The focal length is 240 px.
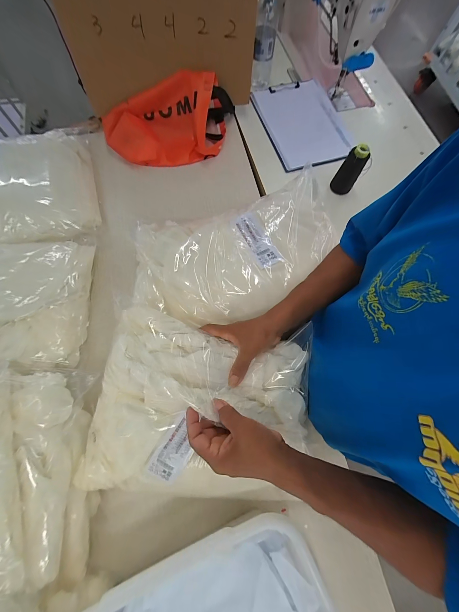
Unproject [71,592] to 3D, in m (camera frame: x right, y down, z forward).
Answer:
(-0.223, 0.405, 0.339)

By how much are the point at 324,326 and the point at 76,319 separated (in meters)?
0.456

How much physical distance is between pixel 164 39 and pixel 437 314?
28.03 inches

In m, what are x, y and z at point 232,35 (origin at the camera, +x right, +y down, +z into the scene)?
(0.007, -0.575, 0.511)

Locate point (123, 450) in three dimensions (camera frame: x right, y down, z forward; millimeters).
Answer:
(-163, 224, 371)

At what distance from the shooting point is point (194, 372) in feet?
1.183

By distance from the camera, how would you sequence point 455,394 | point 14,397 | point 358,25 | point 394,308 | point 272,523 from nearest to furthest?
point 455,394, point 394,308, point 272,523, point 14,397, point 358,25

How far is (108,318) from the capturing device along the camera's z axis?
20.36 inches

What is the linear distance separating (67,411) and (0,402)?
90 millimetres

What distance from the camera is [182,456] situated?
366mm

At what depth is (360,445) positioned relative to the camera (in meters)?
0.289

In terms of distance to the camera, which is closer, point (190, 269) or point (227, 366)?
point (227, 366)

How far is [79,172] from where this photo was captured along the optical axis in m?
0.551

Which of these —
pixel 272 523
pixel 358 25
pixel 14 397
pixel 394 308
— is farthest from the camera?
pixel 358 25

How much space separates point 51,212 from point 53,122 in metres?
1.566

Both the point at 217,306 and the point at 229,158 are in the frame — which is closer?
the point at 217,306

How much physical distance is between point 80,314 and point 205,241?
289 millimetres

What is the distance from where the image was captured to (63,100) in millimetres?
1394

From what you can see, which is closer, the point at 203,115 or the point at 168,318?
the point at 168,318

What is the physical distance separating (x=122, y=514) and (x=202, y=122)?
830mm

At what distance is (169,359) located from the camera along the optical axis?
1.205ft

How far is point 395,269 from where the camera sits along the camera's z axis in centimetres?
22.9

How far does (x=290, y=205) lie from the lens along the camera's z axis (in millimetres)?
476
